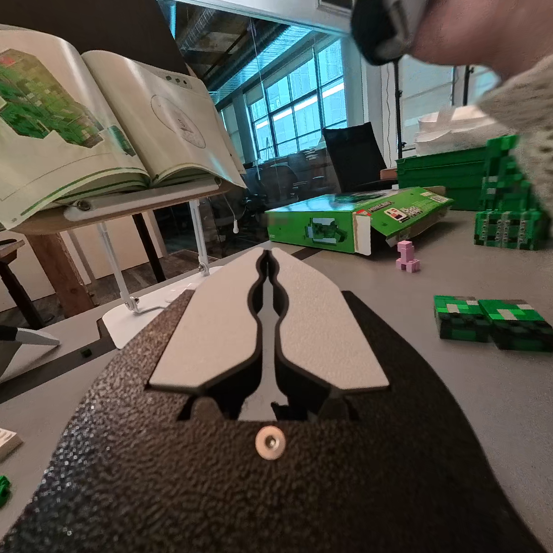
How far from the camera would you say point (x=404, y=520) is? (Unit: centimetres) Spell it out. four centimetres
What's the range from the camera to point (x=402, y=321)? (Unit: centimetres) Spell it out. twenty-five centimetres
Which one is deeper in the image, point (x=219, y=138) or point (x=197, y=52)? point (x=197, y=52)
